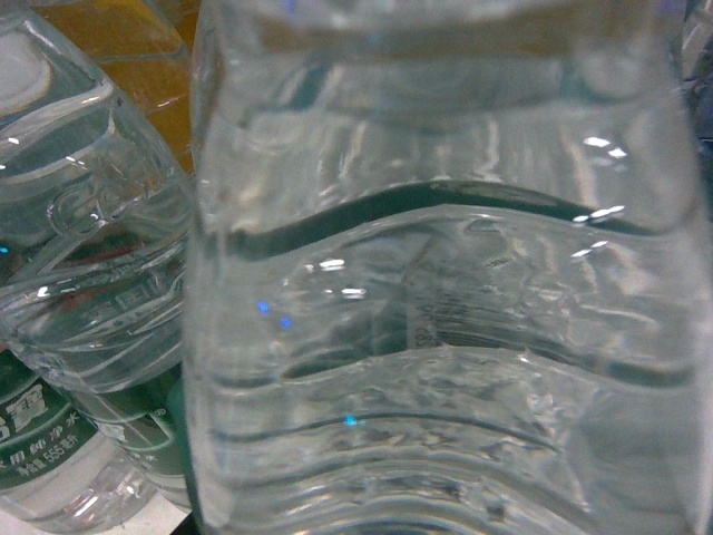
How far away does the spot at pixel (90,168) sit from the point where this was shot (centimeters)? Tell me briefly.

Relative to the camera, the spot at pixel (90,168) sits at a depth of 9.9cm.

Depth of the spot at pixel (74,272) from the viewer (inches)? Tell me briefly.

From the viewpoint of this photo, the spot at pixel (74,272) is 4.1in away.

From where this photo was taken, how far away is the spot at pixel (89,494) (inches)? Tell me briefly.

The estimated depth of the spot at pixel (89,494) from the camera is 7.3in.

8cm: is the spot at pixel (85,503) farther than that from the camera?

yes

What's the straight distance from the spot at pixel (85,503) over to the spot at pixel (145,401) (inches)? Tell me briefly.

distance from the spot at pixel (85,503) to the spot at pixel (145,401) is roughly 4.0in

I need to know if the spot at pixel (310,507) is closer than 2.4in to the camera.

no

